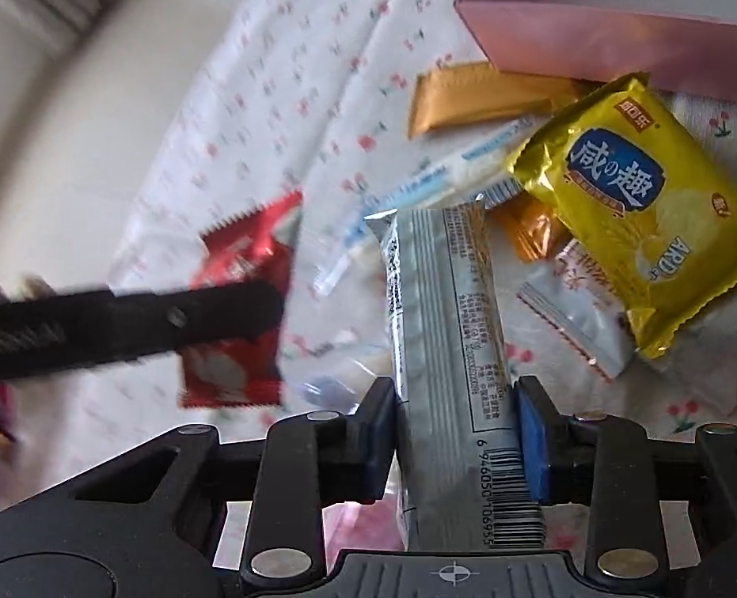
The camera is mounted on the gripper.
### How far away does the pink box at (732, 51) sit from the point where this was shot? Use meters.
0.166 m

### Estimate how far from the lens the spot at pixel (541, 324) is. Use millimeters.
224 mm

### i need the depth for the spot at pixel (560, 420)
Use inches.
3.9 in

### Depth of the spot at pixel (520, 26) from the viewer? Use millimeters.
219 mm

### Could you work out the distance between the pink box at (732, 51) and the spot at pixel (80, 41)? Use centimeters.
262.8 cm

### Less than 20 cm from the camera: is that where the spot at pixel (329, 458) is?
yep

